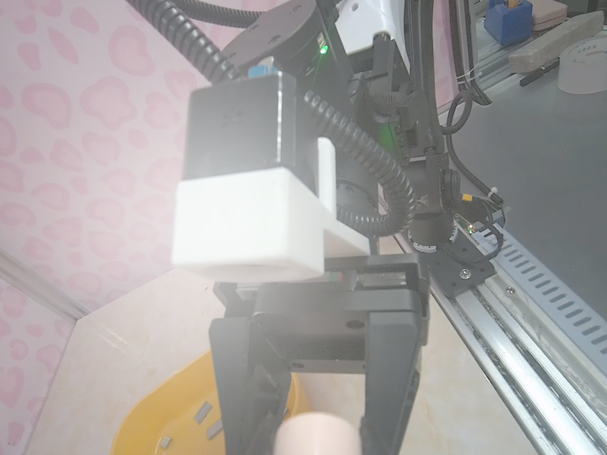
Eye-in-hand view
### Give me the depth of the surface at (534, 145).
Approximately 21.2 inches

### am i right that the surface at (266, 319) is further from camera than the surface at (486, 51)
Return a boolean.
False

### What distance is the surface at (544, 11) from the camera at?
Approximately 29.9 inches

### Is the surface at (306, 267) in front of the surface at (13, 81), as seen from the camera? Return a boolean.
True

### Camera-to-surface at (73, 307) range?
Approximately 31.0 inches

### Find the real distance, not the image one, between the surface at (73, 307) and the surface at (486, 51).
Approximately 45.3 inches

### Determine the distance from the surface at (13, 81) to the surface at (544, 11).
Approximately 42.2 inches

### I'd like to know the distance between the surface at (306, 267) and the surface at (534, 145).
Approximately 24.1 inches

